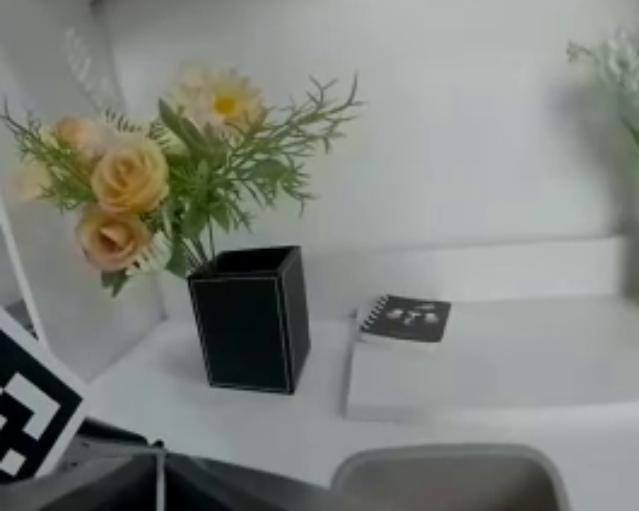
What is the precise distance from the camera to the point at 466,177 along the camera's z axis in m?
0.45

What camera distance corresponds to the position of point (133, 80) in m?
0.45

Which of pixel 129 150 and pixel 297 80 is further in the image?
pixel 297 80

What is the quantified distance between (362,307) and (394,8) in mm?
351

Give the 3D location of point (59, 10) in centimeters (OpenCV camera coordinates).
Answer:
(-29.6, -33.1, 33.7)

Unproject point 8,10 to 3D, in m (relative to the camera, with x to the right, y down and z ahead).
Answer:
(-0.303, -0.287, 0.257)

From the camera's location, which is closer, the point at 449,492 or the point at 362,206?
the point at 449,492

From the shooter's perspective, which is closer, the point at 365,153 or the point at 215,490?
the point at 215,490

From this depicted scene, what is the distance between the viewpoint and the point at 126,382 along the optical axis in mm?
348

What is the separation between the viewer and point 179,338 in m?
0.45

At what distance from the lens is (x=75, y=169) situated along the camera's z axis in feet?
0.54

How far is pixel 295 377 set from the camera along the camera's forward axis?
331mm

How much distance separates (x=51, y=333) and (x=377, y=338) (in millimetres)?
338

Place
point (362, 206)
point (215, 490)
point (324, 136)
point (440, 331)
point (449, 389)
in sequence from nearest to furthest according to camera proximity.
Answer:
point (215, 490)
point (449, 389)
point (440, 331)
point (324, 136)
point (362, 206)

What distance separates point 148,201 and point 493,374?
30.6 cm

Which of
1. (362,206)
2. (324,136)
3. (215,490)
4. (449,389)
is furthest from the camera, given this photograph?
(362,206)

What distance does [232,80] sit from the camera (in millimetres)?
165

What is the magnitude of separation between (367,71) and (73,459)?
46.5cm

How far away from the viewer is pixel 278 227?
0.49 metres

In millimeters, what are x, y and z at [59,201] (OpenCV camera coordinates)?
(-140, -34, 165)

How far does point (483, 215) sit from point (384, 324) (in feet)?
0.59

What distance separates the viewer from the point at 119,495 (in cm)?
6.6

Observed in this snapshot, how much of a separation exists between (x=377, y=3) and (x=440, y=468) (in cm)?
45.4
